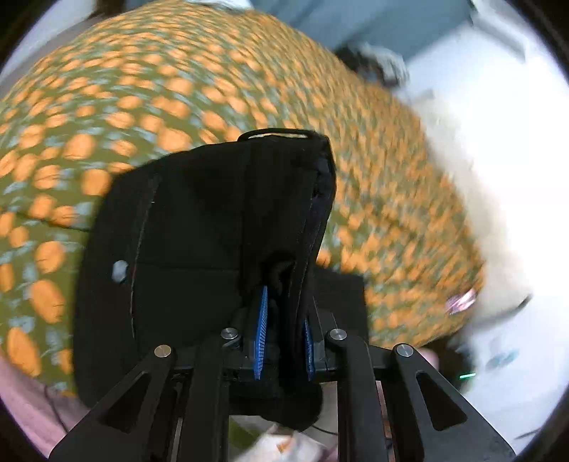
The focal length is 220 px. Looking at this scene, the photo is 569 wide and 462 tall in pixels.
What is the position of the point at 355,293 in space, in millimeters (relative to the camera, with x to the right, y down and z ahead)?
(128, 100, 360)

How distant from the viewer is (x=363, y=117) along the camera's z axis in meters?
0.869

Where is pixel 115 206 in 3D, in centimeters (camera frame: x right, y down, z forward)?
(-17.3, -3.1, 17.9)

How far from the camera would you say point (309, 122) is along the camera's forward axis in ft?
1.749

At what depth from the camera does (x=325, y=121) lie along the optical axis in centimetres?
61.6

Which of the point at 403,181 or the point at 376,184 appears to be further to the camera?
the point at 403,181

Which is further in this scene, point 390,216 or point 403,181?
point 403,181

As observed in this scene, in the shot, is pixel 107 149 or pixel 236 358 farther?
pixel 107 149

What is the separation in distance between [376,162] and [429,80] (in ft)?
5.876

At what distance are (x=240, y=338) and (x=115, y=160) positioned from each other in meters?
0.276

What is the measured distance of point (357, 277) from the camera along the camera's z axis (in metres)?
0.387

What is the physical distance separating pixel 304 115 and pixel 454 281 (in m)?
0.860

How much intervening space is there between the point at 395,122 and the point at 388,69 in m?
1.141

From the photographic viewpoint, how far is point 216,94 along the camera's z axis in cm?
35.4

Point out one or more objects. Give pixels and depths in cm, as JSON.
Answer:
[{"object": "pants", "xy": [199, 227], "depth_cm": 17.6}]

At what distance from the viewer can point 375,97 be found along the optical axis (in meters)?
1.202

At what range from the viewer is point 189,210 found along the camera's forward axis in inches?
6.94

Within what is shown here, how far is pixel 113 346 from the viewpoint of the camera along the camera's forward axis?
12.4 centimetres
